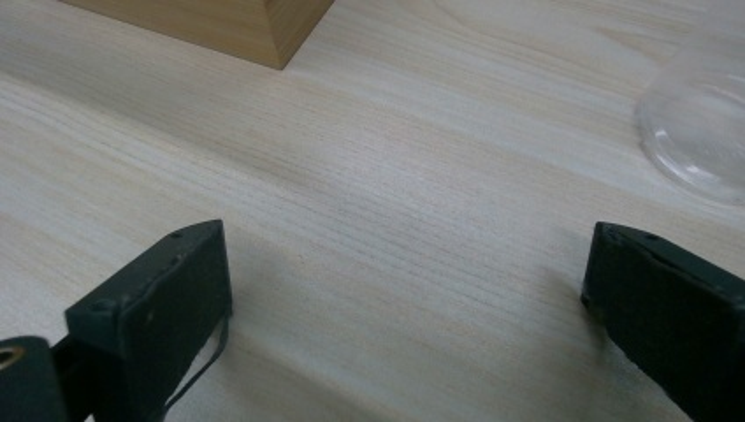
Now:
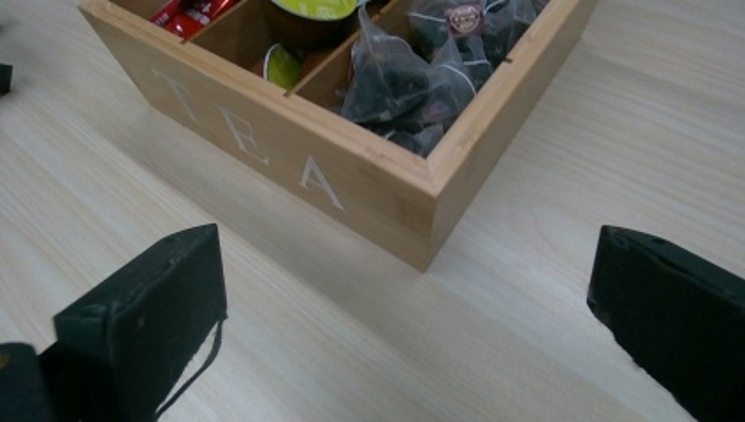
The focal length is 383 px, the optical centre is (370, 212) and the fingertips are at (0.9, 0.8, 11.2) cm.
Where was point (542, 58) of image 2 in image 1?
out of view
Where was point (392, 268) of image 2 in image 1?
[234, 70]
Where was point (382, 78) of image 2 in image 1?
out of view
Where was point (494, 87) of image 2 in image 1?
out of view
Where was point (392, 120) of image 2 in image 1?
out of view
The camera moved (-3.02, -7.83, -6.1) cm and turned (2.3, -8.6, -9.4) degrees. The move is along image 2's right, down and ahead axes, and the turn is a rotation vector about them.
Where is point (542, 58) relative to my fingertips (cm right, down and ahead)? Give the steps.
Match in image 1: out of view, so can't triangulate
Depth by eye ≈ 18.0 cm
Right of the camera = (x - centre x) * depth / focal length = (542 - 370) * 18.0 / 383 = 8.1 cm
Down from the camera = (y - centre y) * depth / focal length = (58 - 212) * 18.0 / 383 = -7.2 cm
From the fingertips = (right, down, depth) - fingertips = (8.1, -7.2, 18.0) - (0.9, 0.8, 11.2) = (7.2, -8.0, 6.8) cm
Between the fingers? no
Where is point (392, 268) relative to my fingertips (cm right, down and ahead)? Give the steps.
Match in image 1: (234, 70)
Lens distortion: small
Without the rotation = (234, 70) rotated by (-2.3, 8.6, 9.4) degrees = (319, 77)
Disparity in y = 77 - 268 = -191 px
Pixels from centre = 77 - 212 = -135 px
Depth = (focal length * move down - pixels from centre * move ahead) / disparity = (383 * (-7.83) - (-135) * (-6.1)) / (-191) = (-2998.89 - 823.5) / (-191) = -3822.39 / (-191) = 20.0 cm
Right of the camera = (x - centre x) * depth / focal length = (392 - 370) * 20.0 / 383 = 1.1 cm
Down from the camera = (y - centre y) * depth / focal length = (268 - 212) * 20.0 / 383 = 2.9 cm
From the fingertips = (right, down, depth) - fingertips = (1.1, 2.9, 20.0) - (0.9, 0.8, 11.2) = (0.2, 2.1, 8.8) cm
Between the fingers? no
